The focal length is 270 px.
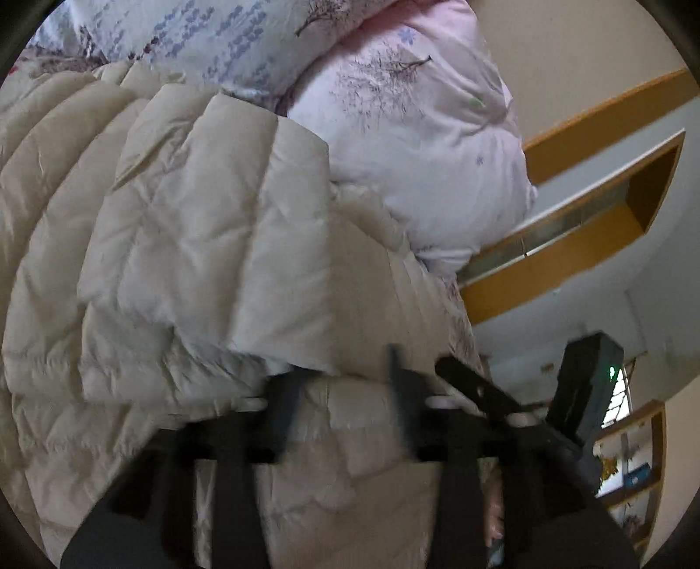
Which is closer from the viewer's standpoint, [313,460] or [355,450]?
[313,460]

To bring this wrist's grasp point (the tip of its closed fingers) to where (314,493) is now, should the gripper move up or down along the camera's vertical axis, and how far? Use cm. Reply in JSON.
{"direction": "down", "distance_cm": 8.7}

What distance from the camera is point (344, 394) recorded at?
189 mm

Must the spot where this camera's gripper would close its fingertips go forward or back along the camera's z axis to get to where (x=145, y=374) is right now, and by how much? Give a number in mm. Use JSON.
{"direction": "back", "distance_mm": 37}

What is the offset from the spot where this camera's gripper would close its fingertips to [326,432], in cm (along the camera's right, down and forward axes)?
(-1.4, 6.2, 2.7)

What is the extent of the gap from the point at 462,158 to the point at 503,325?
1797mm

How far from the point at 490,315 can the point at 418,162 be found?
5.202 feet

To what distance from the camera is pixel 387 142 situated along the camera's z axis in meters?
0.286

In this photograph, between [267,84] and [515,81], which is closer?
[267,84]

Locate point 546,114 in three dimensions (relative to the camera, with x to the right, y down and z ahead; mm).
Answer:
(427, -367, 377)

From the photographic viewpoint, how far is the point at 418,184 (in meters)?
0.339

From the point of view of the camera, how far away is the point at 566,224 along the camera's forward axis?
1241 millimetres

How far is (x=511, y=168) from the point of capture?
0.376 meters

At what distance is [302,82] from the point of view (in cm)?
23.6

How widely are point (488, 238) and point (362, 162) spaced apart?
1.036 ft

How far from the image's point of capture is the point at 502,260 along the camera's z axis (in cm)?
154.8

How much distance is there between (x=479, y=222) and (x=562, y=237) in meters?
1.489

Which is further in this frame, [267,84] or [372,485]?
[267,84]

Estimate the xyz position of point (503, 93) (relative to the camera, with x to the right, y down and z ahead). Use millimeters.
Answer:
(231, -286, 278)

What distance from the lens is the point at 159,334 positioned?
0.105 metres

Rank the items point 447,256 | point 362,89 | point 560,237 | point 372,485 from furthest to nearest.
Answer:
point 560,237
point 447,256
point 362,89
point 372,485

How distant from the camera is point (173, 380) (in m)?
0.102

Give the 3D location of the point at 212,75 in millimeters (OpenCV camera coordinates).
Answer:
(-129, -197, 173)

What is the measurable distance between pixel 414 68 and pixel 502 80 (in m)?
0.167

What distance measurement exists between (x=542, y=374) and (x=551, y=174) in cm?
409.2

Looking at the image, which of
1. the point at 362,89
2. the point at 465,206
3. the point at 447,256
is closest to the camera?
the point at 362,89

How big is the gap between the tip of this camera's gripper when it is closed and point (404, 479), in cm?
15.2
